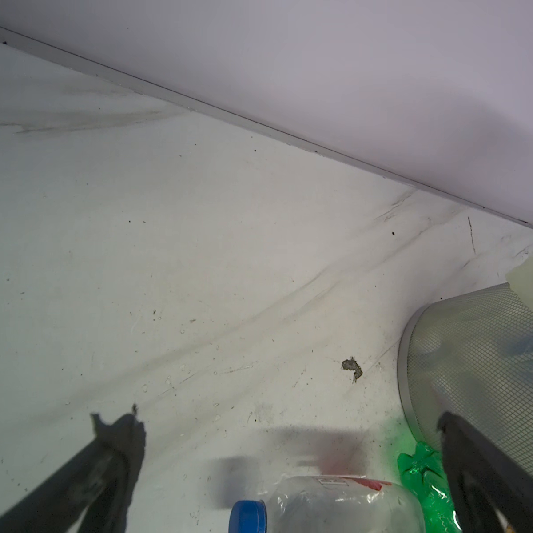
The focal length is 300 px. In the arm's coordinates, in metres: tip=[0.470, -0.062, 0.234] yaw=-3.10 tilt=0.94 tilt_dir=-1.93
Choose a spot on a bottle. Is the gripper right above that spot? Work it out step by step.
Bottle: pixel (374, 513)
Going straight down, the gripper lands at: (186, 402)
Error right in the picture: about 0.165 m
Error up in the picture: about -0.089 m
Picture right, in the arm's axes = (cos(yaw), sin(yaw)) = (cos(-3.10), sin(-3.10)) = (-0.999, -0.042)
Picture up, in the arm's axes = (-sin(yaw), cos(yaw)) = (0.042, -0.999)
Move = error right * picture right + error up * picture up = 0.165 * (-0.999, -0.042) + (-0.089) * (0.042, -0.999) = (-0.169, 0.082) m
Goal = tip + move = (0.470, -0.062) + (-0.169, 0.082) = (0.301, 0.020) m
Length of the move = sqrt((-0.169)^2 + 0.082^2) = 0.188 m
Lined up (within 0.02 m)? 0.188 >= 0.02, so no
